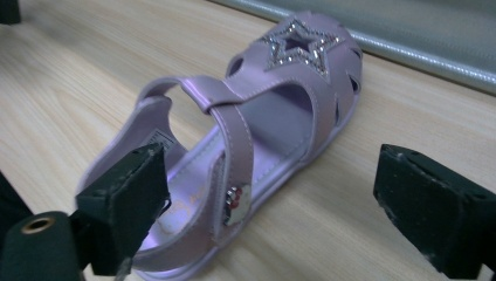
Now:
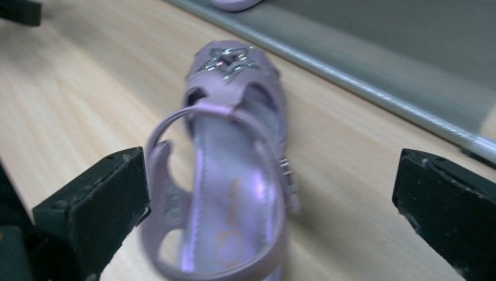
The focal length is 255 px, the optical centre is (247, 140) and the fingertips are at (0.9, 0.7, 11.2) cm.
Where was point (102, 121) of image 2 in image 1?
[112, 129]
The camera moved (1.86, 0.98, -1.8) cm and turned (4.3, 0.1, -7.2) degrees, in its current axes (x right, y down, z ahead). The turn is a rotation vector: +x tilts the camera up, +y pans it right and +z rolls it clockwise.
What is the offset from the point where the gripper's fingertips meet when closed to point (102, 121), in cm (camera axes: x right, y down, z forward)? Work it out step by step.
Same point in image 1: (112, 129)
Lens distortion: small
With the camera's turn undone = (112, 129) rotated by (-4.3, -0.1, 7.2) degrees = (113, 131)
Disparity in x = 113 - 102 = 11 px
Pixels from centre = 113 - 247 = -134 px
Depth = (focal length · move right - pixels from centre · move ahead) / disparity = (255 · 1.86 - (-134) · (-1.8)) / 11 = (474.3 - 241.2) / 11 = 233.1 / 11 = 21.2 cm
Right of the camera = (x - centre x) · depth / focal length = (102 - 247) · 21.2 / 255 = -12.1 cm
Down from the camera = (y - centre y) · depth / focal length = (121 - 140) · 21.2 / 255 = -1.6 cm
Offset = (right, down, depth) - fingertips = (-12.1, -1.6, 21.2) - (0.9, 0.7, 11.2) = (-13.0, -2.3, 10.0) cm
Is that point where the fingertips would close? no
